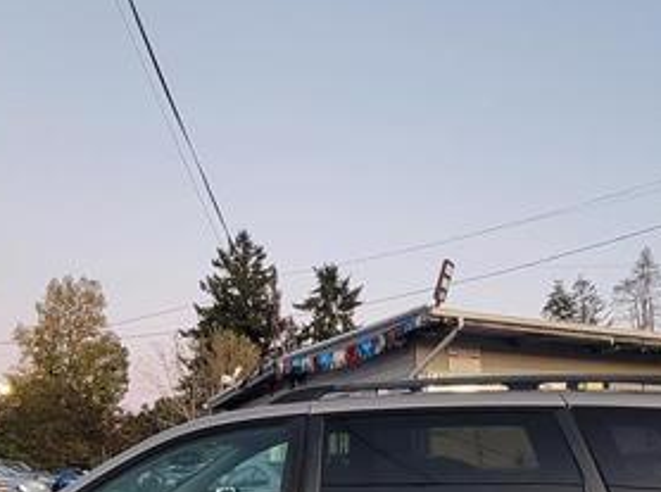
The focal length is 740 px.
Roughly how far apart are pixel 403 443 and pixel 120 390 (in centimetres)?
4382

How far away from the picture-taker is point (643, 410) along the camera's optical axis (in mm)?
2747

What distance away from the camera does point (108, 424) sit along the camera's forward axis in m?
41.7

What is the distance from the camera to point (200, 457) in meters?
3.03

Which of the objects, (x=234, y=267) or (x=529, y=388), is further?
(x=234, y=267)

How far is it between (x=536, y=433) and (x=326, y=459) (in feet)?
2.69

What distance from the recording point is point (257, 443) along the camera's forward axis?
2.97 metres

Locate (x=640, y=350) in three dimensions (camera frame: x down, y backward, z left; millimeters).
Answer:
(1916, -12711, -5599)

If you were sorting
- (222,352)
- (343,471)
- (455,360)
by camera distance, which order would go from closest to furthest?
1. (343,471)
2. (455,360)
3. (222,352)

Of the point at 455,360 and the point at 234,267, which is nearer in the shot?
the point at 455,360

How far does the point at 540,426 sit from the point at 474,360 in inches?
344

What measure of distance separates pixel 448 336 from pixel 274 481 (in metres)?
8.00

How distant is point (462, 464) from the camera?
2686mm

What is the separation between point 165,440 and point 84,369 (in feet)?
143

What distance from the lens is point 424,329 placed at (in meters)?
10.7

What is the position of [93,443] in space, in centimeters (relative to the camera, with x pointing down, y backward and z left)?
(1125, -4108, 1313)

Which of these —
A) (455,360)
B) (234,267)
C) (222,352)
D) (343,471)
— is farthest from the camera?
(234,267)

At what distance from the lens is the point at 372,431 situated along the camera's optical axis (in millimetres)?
2825

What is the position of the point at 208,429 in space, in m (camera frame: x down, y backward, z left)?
(0.78, -3.05, 0.51)

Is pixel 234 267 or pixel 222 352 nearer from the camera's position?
pixel 222 352

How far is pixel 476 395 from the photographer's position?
2979 mm

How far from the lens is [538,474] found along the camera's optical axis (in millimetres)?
2621

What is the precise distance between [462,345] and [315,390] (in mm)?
8347
